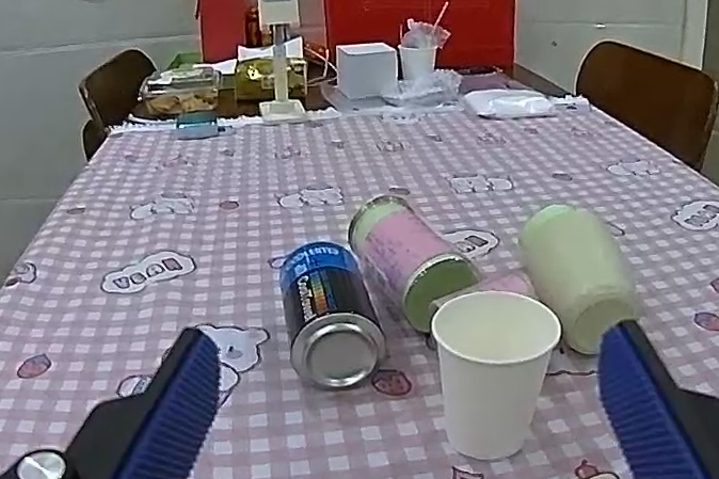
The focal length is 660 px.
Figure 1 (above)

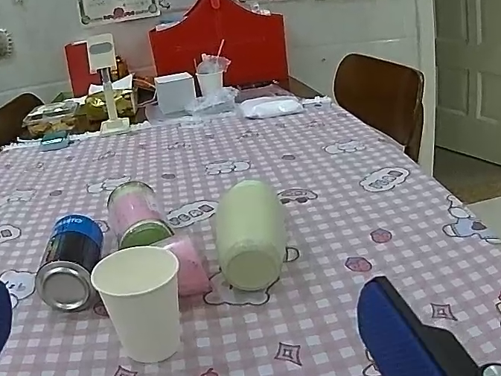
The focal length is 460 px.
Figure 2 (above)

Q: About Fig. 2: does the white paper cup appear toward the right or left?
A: Left.
